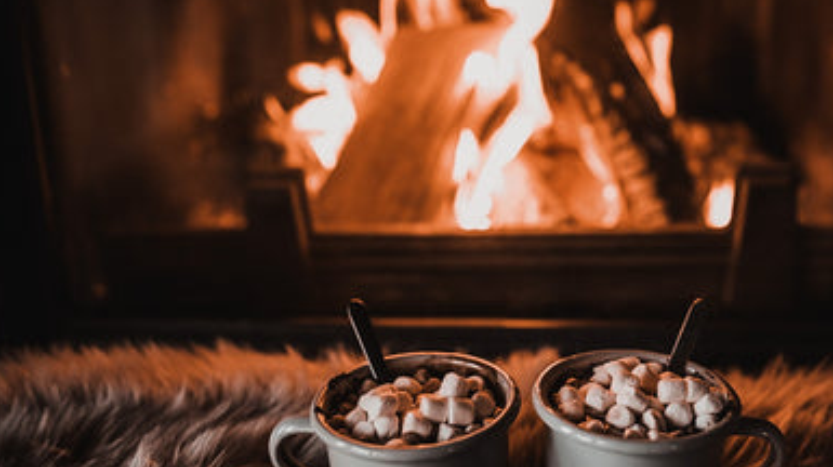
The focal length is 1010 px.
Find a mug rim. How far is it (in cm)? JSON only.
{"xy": [422, 448], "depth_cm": 47.0}
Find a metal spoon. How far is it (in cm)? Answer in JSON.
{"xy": [366, 338], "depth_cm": 52.3}
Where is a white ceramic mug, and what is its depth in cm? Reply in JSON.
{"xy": [407, 463], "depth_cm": 47.7}
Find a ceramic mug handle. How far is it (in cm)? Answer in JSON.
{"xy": [291, 459], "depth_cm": 52.7}
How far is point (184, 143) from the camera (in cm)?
73.8
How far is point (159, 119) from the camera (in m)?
0.733
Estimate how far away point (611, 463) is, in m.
0.483
